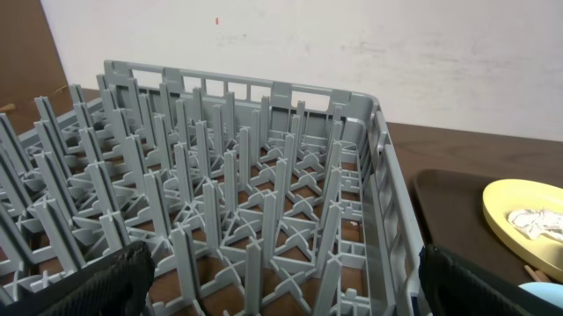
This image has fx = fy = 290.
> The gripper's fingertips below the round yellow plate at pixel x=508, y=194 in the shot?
yes
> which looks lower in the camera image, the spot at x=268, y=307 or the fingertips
the spot at x=268, y=307
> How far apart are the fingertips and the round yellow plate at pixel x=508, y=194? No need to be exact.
about 438 mm
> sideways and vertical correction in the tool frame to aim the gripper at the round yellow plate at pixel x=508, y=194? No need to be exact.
right 316 mm; down 148 mm
